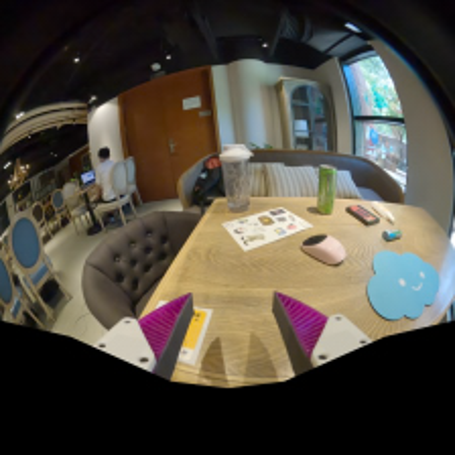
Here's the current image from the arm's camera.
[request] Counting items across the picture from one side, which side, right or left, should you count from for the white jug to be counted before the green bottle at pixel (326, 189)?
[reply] left
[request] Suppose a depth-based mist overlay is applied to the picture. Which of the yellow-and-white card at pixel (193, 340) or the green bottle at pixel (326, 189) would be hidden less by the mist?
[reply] the yellow-and-white card
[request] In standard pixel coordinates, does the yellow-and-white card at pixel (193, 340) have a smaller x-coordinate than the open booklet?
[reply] yes
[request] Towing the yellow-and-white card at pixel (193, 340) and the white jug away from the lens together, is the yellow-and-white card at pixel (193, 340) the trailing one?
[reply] yes
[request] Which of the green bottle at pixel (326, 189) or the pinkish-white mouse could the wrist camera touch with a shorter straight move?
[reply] the pinkish-white mouse
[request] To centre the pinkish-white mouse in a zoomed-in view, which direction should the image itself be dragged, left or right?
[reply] left
